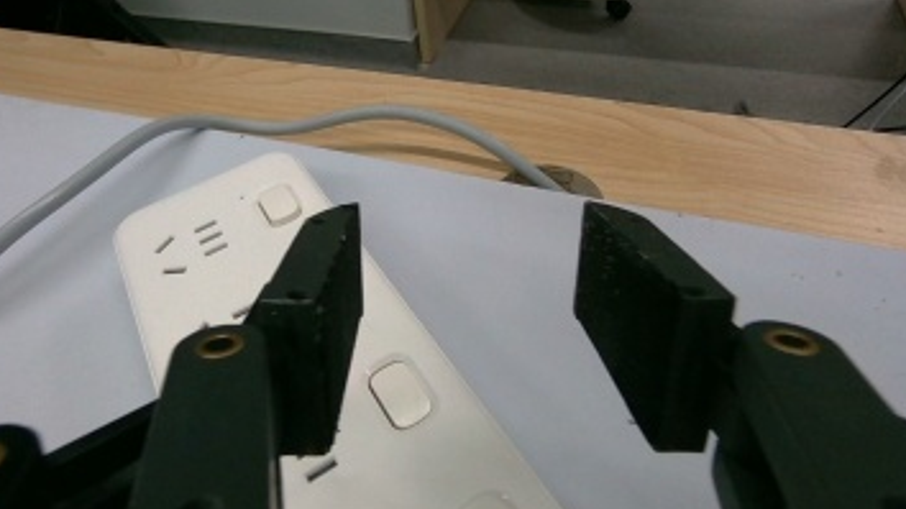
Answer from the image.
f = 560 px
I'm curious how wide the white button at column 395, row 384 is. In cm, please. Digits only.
1.2

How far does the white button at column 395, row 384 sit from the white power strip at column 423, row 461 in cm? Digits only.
2.1

